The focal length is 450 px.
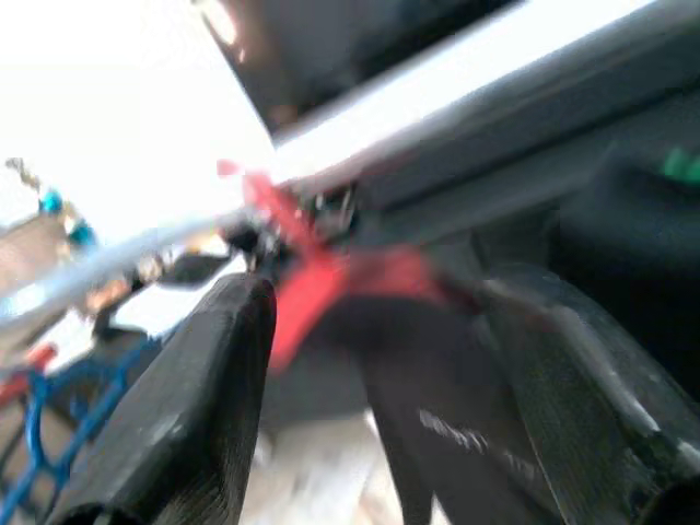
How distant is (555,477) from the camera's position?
72 mm

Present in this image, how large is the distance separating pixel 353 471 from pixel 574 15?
1057mm

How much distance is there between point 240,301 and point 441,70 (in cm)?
10.3

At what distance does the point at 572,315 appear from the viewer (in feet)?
0.228

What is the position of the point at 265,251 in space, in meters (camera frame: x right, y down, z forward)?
(-0.167, -0.024, 0.847)

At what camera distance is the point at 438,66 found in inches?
5.44

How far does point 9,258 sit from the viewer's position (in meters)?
1.163

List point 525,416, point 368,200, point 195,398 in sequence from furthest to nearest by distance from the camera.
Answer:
point 368,200
point 525,416
point 195,398

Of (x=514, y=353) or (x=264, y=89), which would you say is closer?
(x=514, y=353)

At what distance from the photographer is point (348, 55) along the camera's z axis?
783mm

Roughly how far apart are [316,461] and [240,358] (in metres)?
1.137

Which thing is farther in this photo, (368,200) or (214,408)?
(368,200)

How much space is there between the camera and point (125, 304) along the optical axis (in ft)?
3.026

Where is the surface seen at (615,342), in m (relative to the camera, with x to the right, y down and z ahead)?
(0.038, 0.011, 0.064)

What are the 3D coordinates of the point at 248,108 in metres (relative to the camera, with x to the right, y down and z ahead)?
(-0.235, -0.349, 0.996)

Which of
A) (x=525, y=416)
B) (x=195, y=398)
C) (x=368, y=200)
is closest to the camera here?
(x=195, y=398)

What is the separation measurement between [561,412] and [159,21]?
3.581 ft

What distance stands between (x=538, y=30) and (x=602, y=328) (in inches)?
3.85

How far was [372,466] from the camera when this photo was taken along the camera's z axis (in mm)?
1015

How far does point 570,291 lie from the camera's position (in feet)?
0.245

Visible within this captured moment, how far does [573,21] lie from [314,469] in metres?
1.124

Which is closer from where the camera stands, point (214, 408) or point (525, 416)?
point (214, 408)

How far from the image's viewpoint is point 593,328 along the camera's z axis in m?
0.066
